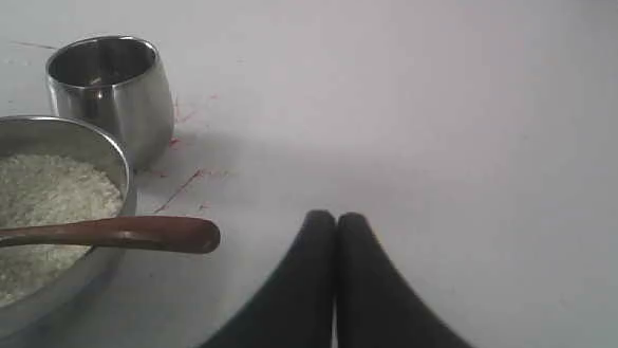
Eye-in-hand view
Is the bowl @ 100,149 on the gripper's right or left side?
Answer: Left.
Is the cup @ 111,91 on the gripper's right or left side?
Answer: Left.
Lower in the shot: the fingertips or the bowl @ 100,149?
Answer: In the shot, the fingertips appear lower than the bowl @ 100,149.
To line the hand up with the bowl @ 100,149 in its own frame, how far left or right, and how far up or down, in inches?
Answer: It's 5 inches to the left and 2 inches down in the gripper's frame.
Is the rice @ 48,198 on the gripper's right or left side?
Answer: Left.
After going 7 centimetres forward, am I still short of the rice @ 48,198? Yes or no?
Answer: yes
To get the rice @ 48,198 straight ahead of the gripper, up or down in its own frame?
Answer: Move the gripper down.
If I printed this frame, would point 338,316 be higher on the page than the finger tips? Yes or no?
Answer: No.
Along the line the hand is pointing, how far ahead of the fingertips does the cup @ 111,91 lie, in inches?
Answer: 9 inches more.
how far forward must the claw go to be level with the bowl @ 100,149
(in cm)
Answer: Approximately 18 centimetres.
